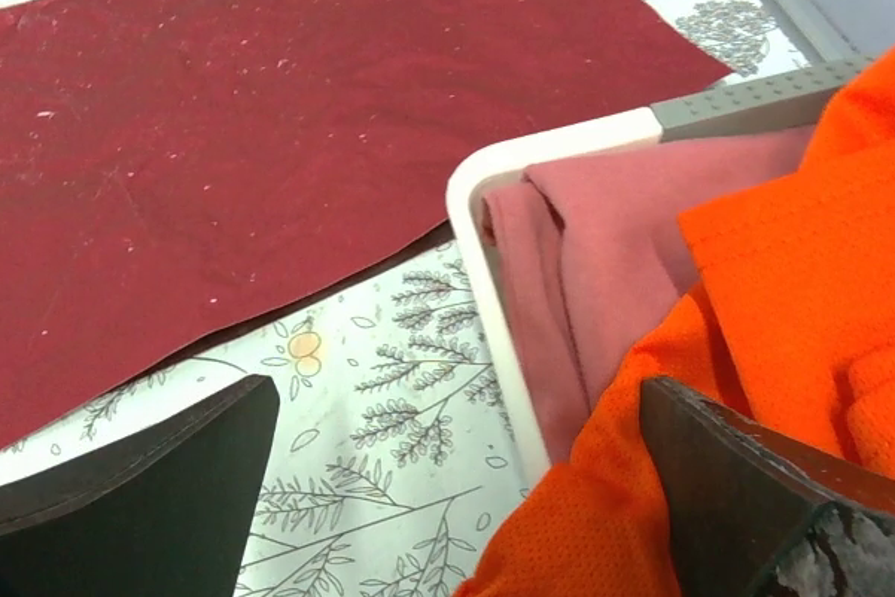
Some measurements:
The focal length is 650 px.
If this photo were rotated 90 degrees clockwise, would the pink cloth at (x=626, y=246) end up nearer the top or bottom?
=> bottom
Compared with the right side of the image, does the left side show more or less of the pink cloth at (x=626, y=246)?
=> less
